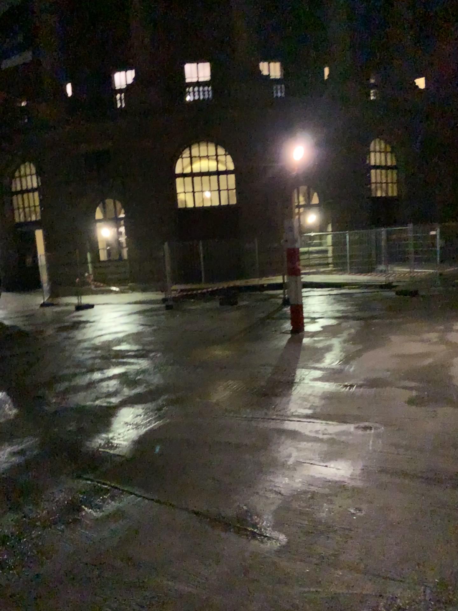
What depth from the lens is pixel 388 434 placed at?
382 centimetres

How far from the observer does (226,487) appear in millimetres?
3102

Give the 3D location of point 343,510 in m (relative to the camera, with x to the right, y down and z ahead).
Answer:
(0.62, 1.14, 2.74)

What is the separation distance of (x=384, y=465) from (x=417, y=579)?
3.86 ft

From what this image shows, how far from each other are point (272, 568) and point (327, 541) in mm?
329

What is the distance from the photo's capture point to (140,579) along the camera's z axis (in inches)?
88.8

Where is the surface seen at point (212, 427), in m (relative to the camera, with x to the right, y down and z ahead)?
(-0.13, 1.06, 4.22)

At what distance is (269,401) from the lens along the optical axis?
4867 mm

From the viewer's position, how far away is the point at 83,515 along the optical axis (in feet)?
9.34

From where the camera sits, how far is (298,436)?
389 cm

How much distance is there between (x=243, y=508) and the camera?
2830 millimetres

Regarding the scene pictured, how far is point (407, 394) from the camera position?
4738mm

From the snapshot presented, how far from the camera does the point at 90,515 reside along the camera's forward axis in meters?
2.84

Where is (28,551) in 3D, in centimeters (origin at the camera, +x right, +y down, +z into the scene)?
(-99, 125, 252)
